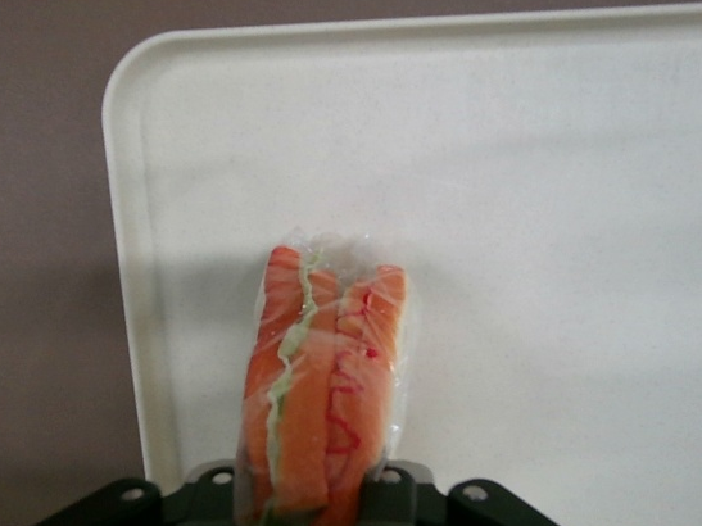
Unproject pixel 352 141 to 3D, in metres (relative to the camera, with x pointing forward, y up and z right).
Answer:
(0.209, 0.050, 0.001)

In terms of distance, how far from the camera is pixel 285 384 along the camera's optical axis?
119 mm

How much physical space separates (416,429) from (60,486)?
17.2cm

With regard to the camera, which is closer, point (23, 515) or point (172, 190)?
point (172, 190)

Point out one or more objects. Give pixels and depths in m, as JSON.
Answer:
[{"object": "wrapped sandwich", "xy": [317, 389], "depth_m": 0.117}]

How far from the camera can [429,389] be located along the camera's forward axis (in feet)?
0.72

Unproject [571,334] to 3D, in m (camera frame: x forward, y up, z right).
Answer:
(0.216, -0.031, 0.097)

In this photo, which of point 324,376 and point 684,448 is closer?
point 324,376

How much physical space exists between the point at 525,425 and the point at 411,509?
0.14 metres

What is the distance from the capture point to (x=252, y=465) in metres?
0.12

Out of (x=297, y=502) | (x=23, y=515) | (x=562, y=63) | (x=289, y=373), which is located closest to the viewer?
(x=297, y=502)

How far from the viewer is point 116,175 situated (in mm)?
207

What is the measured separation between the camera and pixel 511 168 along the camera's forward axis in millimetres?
209

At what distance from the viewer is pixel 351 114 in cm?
20.7

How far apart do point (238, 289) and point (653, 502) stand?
21.5cm

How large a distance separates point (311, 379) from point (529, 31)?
6.65 inches

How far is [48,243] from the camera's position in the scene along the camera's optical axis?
221 millimetres

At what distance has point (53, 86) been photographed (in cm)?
21.3
